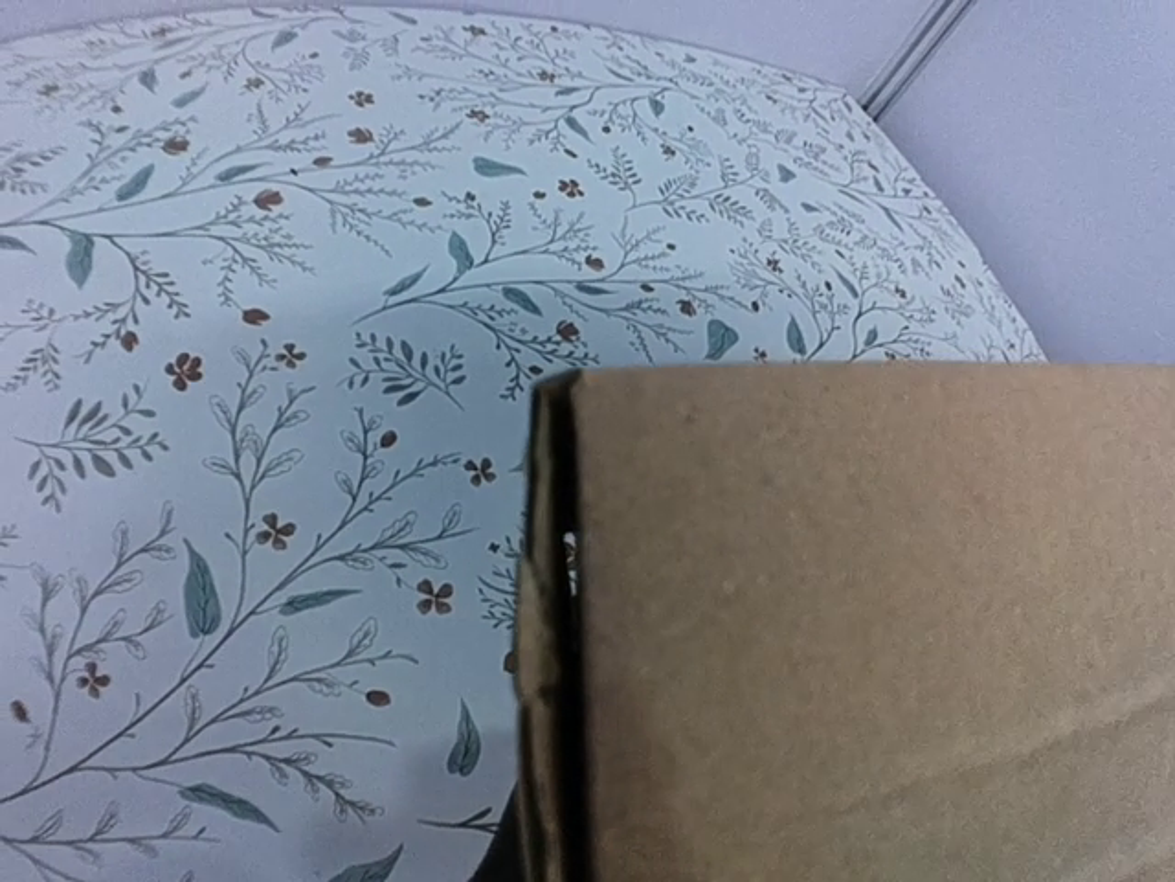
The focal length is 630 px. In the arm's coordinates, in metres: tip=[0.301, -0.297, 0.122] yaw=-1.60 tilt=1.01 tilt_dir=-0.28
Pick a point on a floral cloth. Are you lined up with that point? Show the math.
Floral cloth: pixel (307, 239)
Spot straight below the gripper: (450, 756)
Error right in the image ≈ -0.093 m
Error up in the image ≈ 0.213 m
Image right, in the arm's axes = (cos(yaw), sin(yaw)) = (cos(-1.60), sin(-1.60)) = (-0.029, -1.000)
Image up, in the arm's axes = (-sin(yaw), cos(yaw)) = (1.000, -0.029)
Move = error right * image right + error up * image up = -0.093 * (-0.029, -1.000) + 0.213 * (1.000, -0.029) = (0.216, 0.087) m
New position = tip + move = (0.301, -0.297) + (0.216, 0.087) = (0.517, -0.210) m
Distance to move = sqrt(0.216^2 + 0.087^2) = 0.233 m
Lined up (within 0.02 m)? 0.233 >= 0.02, so no
